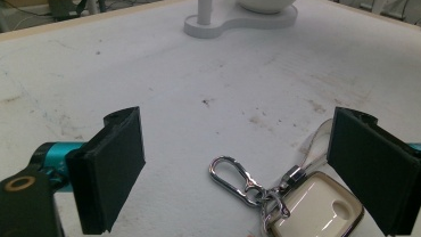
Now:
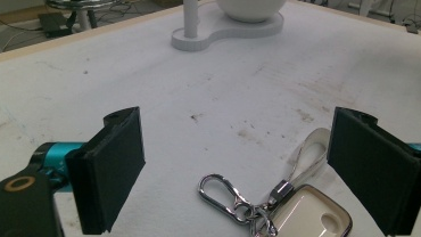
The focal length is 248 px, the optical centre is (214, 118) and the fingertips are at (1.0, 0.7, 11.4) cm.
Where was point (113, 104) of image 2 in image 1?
[125, 84]
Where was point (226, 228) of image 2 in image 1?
[237, 209]
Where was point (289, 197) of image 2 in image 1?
[300, 183]
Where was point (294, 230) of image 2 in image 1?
[304, 215]
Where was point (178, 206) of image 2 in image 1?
[189, 186]
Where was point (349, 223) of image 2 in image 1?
[361, 211]
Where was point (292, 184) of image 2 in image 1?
[304, 170]
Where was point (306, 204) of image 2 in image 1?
[317, 190]
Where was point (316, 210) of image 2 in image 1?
[328, 196]
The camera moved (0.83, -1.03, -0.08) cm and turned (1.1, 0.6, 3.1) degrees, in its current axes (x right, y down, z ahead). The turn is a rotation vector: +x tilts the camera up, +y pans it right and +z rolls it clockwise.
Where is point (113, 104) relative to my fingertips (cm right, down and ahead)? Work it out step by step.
Match in image 1: (125, 84)
Lens distortion: small
Corrected for the turn = (125, 84) rotated by (-1.1, -0.6, -3.1) degrees = (121, 94)
Parallax in y = 94 - 104 = -10 px
Pixels from centre = 94 - 118 = -24 px
Depth = (focal length * move down - pixels from centre * move ahead) / parallax = (248 * (-1.03) - (-24) * (-0.08)) / (-10) = (-255.44 - 1.92) / (-10) = -257.36 / (-10) = 25.7 cm
Right of the camera = (x - centre x) * depth / focal length = (113 - 214) * 25.7 / 248 = -10.5 cm
Down from the camera = (y - centre y) * depth / focal length = (104 - 118) * 25.7 / 248 = -1.5 cm
Offset = (right, down, depth) - fingertips = (-10.5, -1.5, 25.7) - (1.0, 0.7, 11.4) = (-11.5, -2.2, 14.3) cm
If I closed now, would that point be between the fingertips? no
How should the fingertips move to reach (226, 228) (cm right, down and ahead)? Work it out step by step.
Match in image 1: (237, 209)
Lens distortion: small
Corrected for the turn = (237, 209) rotated by (-1.1, -0.6, -3.1) degrees = (240, 213)
Parallax in y = 213 - 228 = -15 px
Pixels from centre = 213 - 118 = 95 px
Depth = (focal length * move down - pixels from centre * move ahead) / parallax = (248 * (-1.03) - 95 * (-0.08)) / (-15) = (-255.44 - (-7.6)) / (-15) = -247.84 / (-15) = 16.5 cm
Right of the camera = (x - centre x) * depth / focal length = (226 - 214) * 16.5 / 248 = 0.8 cm
Down from the camera = (y - centre y) * depth / focal length = (228 - 118) * 16.5 / 248 = 7.3 cm
Offset = (right, down, depth) - fingertips = (0.8, 7.3, 16.5) - (1.0, 0.7, 11.4) = (-0.2, 6.6, 5.1) cm
If I closed now, would that point be between the fingertips? no
